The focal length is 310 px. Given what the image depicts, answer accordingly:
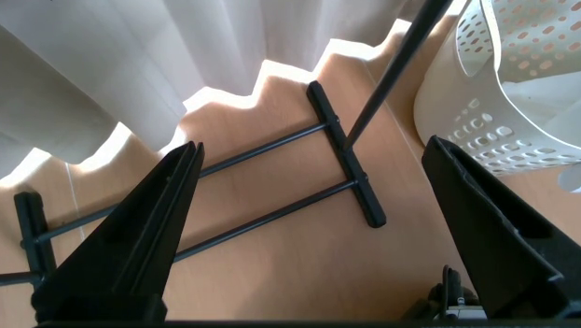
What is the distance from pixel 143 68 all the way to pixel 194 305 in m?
0.496

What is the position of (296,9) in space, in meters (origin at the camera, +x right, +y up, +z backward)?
(0.011, 0.304, -0.597)

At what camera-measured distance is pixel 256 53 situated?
70.0 cm

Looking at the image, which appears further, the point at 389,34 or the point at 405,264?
the point at 389,34

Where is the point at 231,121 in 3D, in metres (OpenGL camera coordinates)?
(-0.153, 0.110, -0.791)

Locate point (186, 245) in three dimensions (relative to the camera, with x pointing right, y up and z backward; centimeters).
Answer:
(-24.2, -18.7, -70.4)

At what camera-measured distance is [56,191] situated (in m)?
0.731

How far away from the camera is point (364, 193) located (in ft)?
2.367

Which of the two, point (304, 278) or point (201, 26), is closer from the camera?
point (201, 26)

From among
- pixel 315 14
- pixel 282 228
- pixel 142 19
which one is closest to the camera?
pixel 142 19

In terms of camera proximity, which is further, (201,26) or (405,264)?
(405,264)

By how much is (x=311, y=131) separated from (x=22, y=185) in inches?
28.14

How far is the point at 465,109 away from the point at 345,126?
30.0cm

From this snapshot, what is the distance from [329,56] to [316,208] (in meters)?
0.428

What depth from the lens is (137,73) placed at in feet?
1.721

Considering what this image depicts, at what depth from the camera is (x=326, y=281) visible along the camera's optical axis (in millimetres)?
689

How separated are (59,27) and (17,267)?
0.609 meters

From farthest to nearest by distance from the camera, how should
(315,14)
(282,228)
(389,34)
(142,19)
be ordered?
(389,34), (282,228), (315,14), (142,19)

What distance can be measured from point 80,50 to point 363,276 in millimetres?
670

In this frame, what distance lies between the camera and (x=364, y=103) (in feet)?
2.675

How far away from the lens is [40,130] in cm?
57.4

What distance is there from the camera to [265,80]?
0.821 m

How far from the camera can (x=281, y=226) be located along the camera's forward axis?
72.0 cm
